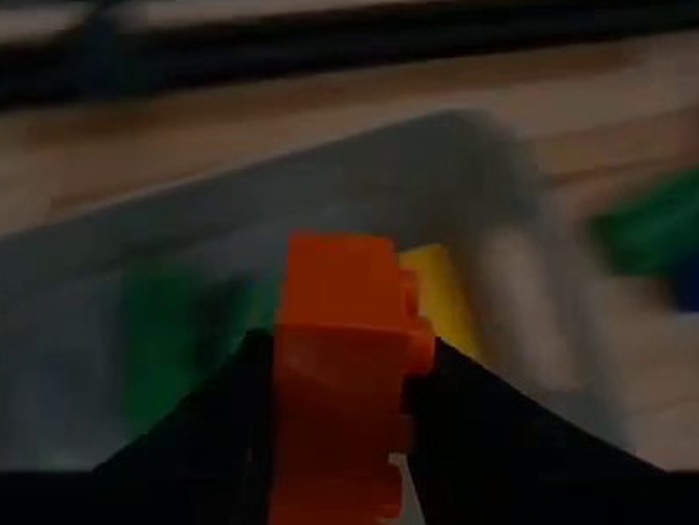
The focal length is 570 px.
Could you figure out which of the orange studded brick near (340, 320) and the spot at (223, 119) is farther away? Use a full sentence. Of the orange studded brick near (340, 320) and the spot at (223, 119), the one with the larger depth is the spot at (223, 119).
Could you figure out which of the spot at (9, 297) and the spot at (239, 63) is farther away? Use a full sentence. Of the spot at (9, 297) and the spot at (239, 63), the one with the larger depth is the spot at (239, 63).
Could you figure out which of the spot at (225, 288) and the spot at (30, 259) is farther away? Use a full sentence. Of the spot at (225, 288) and the spot at (30, 259), the one with the larger depth is the spot at (225, 288).
